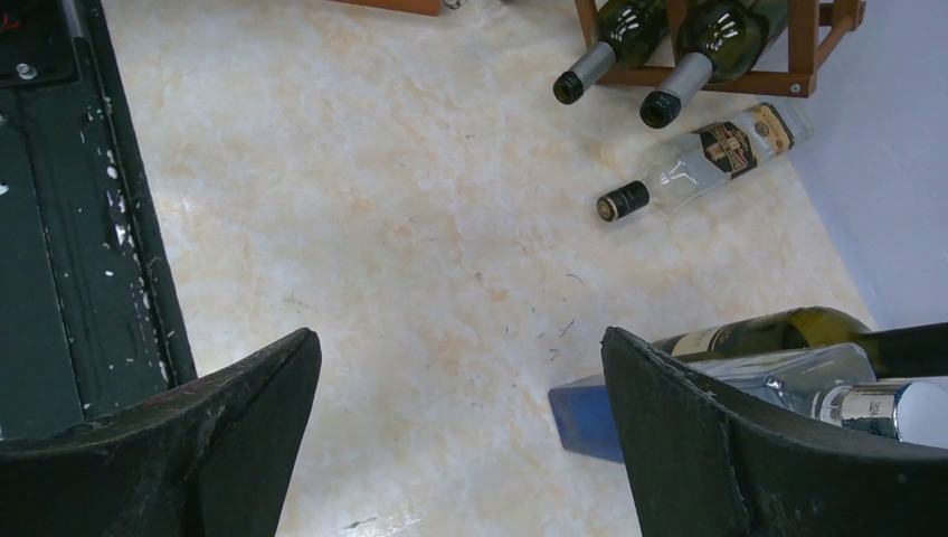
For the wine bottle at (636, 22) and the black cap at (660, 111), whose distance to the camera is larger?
wine bottle
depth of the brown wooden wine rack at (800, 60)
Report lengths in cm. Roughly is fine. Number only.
41
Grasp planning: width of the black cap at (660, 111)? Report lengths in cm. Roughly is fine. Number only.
3
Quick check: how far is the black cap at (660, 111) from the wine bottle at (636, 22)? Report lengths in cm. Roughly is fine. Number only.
15
